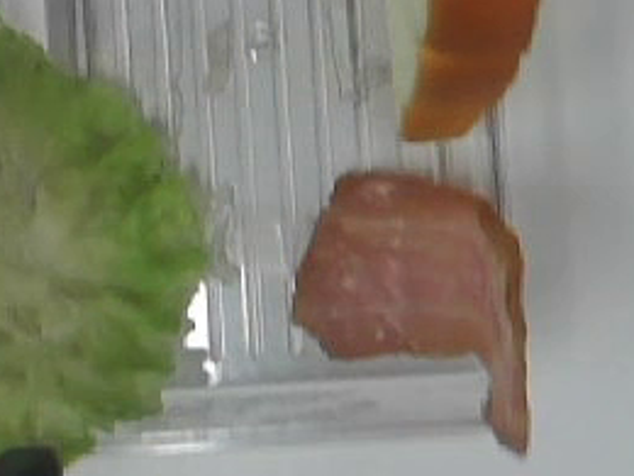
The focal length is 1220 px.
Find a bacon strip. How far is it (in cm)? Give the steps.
Position in the image: (410, 269)
Edge pixels: (412, 353), (489, 206)
Size in the image = √((489 - 412)² + (353 - 206)²) = 166 px
Real size ≈ 4.4 cm
Depth = focal length × real size / size in the image = 1220 × 4.4 / 166 = 32.3 cm
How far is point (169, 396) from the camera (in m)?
0.335
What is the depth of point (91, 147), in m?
0.319
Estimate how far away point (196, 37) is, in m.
0.336
